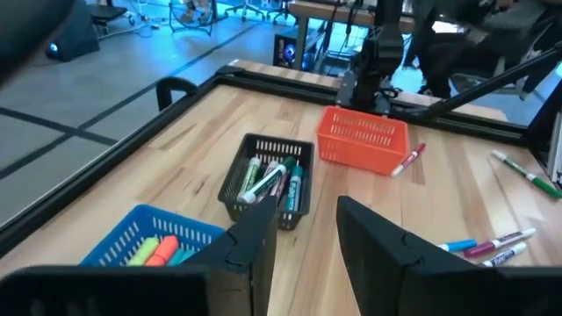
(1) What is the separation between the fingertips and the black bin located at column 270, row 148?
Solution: approximately 36.2 cm
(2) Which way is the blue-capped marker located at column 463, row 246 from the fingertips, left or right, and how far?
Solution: right 22.7 cm
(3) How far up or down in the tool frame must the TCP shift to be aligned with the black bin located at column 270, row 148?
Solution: down 8.6 cm
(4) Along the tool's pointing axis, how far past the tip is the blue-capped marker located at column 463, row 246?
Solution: approximately 21.5 cm
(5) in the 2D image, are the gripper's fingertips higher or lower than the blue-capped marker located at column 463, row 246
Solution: higher
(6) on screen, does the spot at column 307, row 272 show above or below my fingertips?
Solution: below
